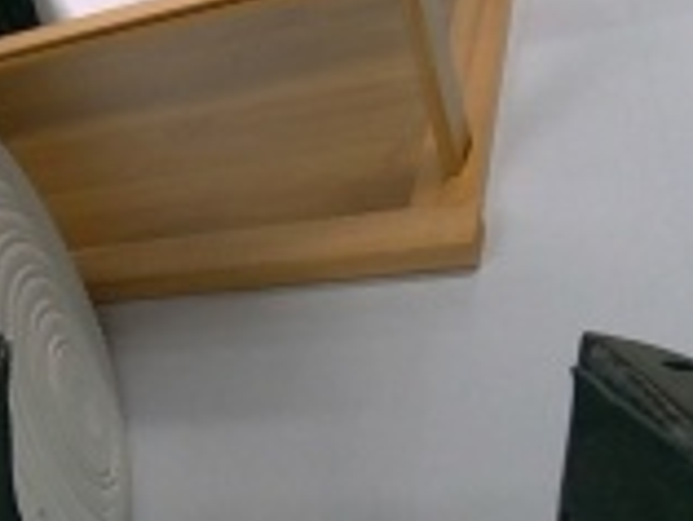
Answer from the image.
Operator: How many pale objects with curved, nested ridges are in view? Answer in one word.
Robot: One
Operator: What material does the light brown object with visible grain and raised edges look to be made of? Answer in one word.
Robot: Wood
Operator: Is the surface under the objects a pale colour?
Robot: Yes, it's pale grey.
Operator: quick check: the spot at pixel [64, 443] or point [655, 430] closer to cam?
Robot: point [655, 430]
Operator: Point [434, 147] vs point [24, 99], which is nearer the lens?
Robot: point [434, 147]
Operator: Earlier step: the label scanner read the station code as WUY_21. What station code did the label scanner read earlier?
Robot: The label scanner read the station code WUY_21.
